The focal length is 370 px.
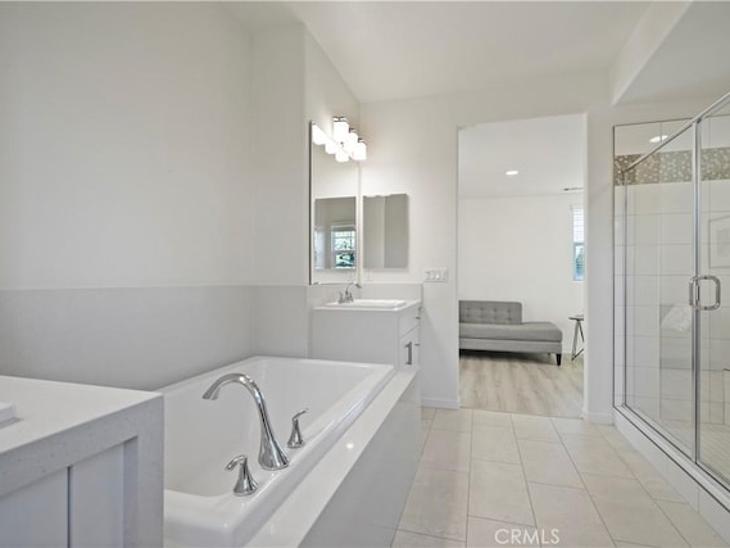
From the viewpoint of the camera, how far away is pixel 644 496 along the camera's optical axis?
1.77 metres

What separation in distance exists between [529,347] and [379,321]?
3193 millimetres

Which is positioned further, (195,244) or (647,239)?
(647,239)

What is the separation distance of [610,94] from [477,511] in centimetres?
293

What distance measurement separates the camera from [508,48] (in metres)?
2.45

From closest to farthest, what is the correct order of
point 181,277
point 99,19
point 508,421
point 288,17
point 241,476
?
point 241,476
point 99,19
point 181,277
point 288,17
point 508,421

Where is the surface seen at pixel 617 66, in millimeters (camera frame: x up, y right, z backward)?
(1459, 1777, -2530)

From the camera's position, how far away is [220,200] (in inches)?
82.1

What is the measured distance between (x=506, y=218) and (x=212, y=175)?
4876 mm

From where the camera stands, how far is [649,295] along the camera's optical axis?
244 cm

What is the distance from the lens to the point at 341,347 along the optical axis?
7.67ft

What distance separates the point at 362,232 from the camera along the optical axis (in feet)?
10.5

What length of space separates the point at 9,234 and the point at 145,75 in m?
0.87

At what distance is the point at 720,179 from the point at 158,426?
2739 mm

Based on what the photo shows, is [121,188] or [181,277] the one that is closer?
[121,188]

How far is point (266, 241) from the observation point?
2.35 meters

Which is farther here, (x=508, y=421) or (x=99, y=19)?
(x=508, y=421)

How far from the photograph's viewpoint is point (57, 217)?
129 centimetres

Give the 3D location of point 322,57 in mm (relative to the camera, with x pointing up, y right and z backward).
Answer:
(1493, -289, -2531)

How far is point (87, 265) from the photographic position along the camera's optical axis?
1384 mm

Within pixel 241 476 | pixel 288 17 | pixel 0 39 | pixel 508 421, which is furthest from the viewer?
pixel 508 421

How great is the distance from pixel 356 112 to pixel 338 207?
0.98 m

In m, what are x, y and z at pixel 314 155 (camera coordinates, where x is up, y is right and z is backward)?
(0.78, -0.33, -2.44)
